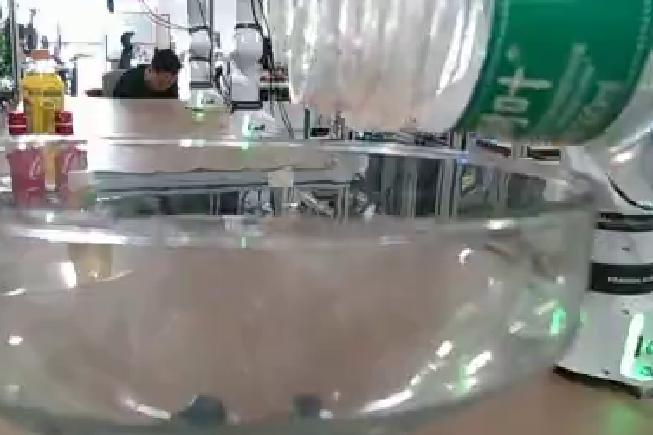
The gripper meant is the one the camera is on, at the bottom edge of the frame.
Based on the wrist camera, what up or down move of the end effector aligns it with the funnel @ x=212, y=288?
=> Up 4.9cm.
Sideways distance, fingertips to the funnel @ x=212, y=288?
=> Left 0.1cm.
